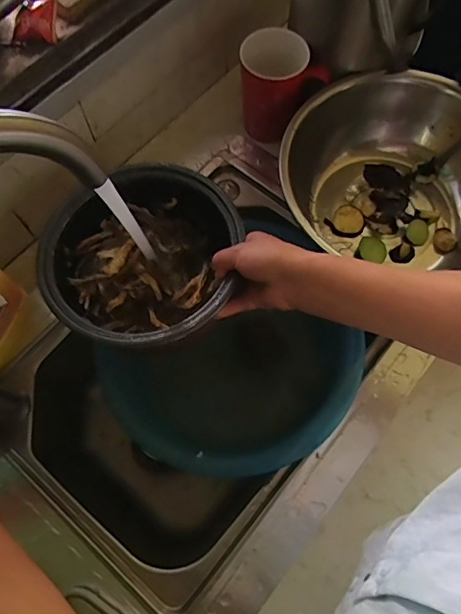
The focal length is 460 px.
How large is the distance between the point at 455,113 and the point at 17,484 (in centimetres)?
66.0

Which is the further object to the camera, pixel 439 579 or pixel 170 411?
pixel 170 411

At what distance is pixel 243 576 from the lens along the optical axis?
1.495 feet

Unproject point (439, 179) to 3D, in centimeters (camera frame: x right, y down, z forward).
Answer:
(27.5, -16.7, 60.5)

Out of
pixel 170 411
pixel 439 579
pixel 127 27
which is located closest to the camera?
pixel 439 579

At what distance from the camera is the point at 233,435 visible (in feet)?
2.031

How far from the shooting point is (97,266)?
508 millimetres

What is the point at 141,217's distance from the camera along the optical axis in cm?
53.0

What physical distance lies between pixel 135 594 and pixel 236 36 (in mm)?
711

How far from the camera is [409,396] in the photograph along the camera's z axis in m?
0.522

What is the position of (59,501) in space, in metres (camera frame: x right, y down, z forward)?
(-0.182, 0.206, 0.489)

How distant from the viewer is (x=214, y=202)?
47.8cm

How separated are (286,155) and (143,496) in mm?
469

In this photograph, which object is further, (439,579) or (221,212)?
(221,212)

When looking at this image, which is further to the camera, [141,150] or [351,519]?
[141,150]

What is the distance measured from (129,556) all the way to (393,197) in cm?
52.1

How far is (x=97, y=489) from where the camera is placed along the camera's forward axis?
602 mm

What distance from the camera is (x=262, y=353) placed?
2.148ft

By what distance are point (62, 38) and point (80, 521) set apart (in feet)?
1.722

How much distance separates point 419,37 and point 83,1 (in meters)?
0.400

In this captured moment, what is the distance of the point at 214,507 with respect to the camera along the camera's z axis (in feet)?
1.954

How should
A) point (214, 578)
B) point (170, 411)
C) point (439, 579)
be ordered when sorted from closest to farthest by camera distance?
point (439, 579) < point (214, 578) < point (170, 411)

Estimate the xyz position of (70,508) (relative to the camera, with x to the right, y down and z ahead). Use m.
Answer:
(-0.170, 0.213, 0.489)
